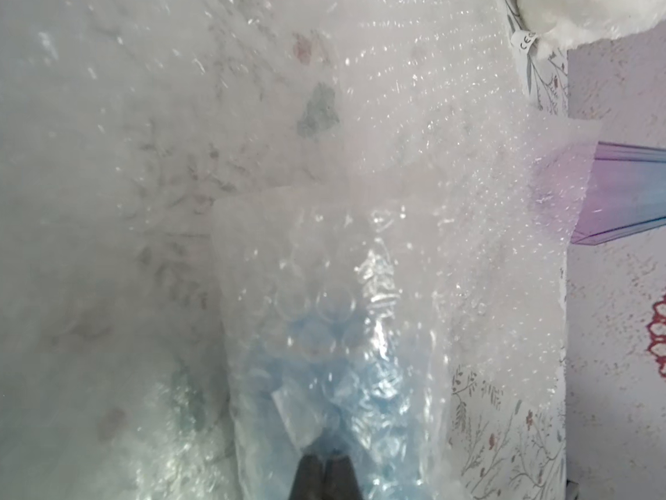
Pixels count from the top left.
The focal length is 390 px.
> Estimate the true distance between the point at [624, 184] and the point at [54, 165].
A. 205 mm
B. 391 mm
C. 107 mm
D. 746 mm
B
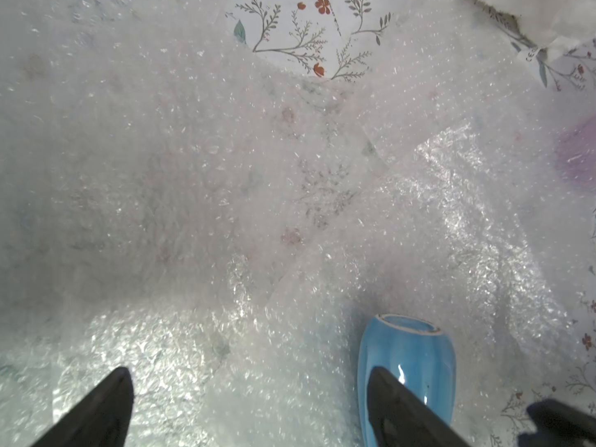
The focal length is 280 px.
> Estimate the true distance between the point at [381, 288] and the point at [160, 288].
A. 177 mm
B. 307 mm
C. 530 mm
A
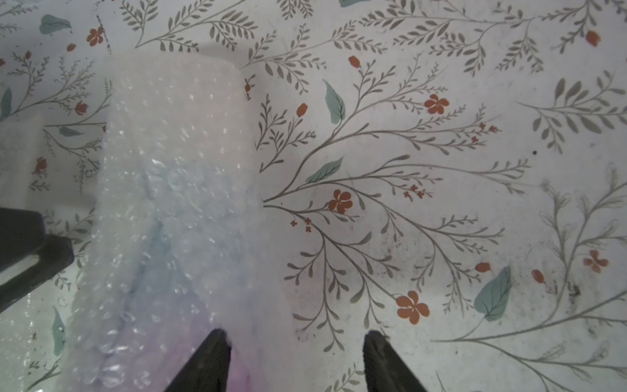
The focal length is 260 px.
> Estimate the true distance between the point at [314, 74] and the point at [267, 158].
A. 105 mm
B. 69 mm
B
